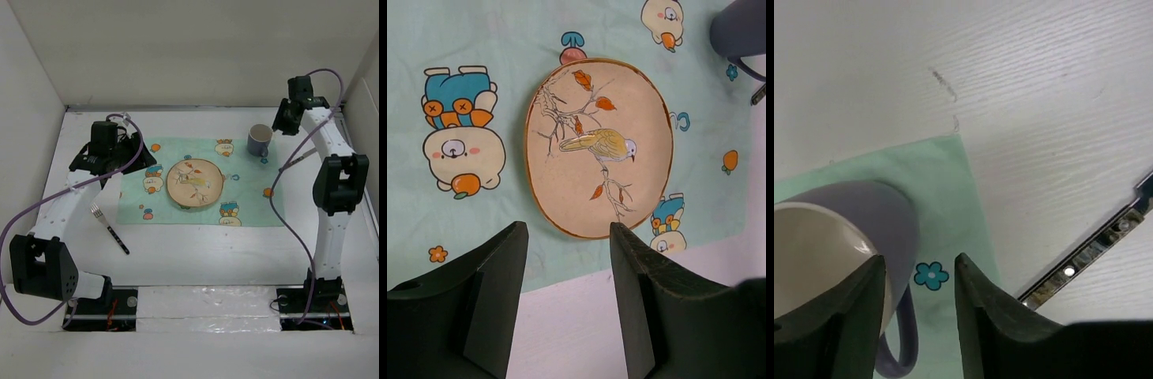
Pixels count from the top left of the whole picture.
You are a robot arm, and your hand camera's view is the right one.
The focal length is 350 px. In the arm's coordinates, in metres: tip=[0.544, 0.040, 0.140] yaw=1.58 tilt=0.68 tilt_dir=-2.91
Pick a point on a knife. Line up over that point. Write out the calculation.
Knife: pixel (1125, 226)
Going straight down, the gripper lands at: (951, 211)
Error right in the picture ≈ 0.117 m
Error up in the picture ≈ -0.008 m
Picture right, in the arm's axes = (cos(yaw), sin(yaw)) = (cos(1.58), sin(1.58)) = (-0.009, 1.000)
Picture up, in the arm's axes = (-sin(yaw), cos(yaw)) = (-1.000, -0.009)
Move = error right × picture right + error up × picture up = 0.117 × (-0.009, 1.000) + (-0.008) × (-1.000, -0.009) = (0.007, 0.117) m
New position = tip + move = (0.544, 0.040) + (0.007, 0.117) = (0.551, 0.157) m
Distance to move = √(0.007² + 0.117²) = 0.117 m
Lined up already (within 0.02 m)? 0.117 ≥ 0.02, so no
